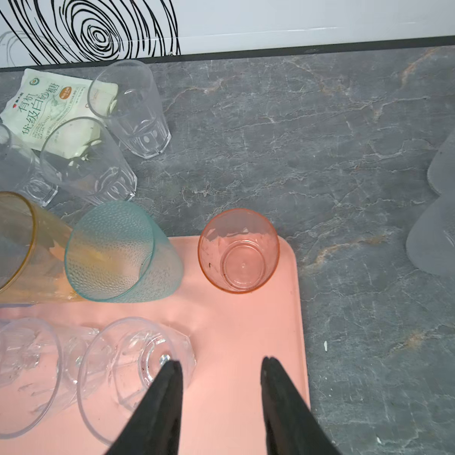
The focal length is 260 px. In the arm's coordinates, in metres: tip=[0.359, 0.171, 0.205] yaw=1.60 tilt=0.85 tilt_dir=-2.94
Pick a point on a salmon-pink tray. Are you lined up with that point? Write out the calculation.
Salmon-pink tray: pixel (239, 327)
Where the gripper would land if it went straight down: (252, 344)
Error right in the picture ~ -0.013 m
Error up in the picture ~ 0.016 m
Picture right, in the arm's axes = (cos(yaw), sin(yaw)) = (cos(1.60), sin(1.60)) = (-0.029, 1.000)
Picture up, in the arm's axes = (-sin(yaw), cos(yaw)) = (-1.000, -0.029)
Move = error right * picture right + error up * picture up = -0.013 * (-0.029, 1.000) + 0.016 * (-1.000, -0.029) = (-0.016, -0.013) m
New position = tip + move = (0.359, 0.171) + (-0.016, -0.013) = (0.343, 0.158) m
Length of the move = sqrt((-0.016)**2 + (-0.013)**2) = 0.021 m
Lined up (within 0.02 m)? 0.021 >= 0.02, so no
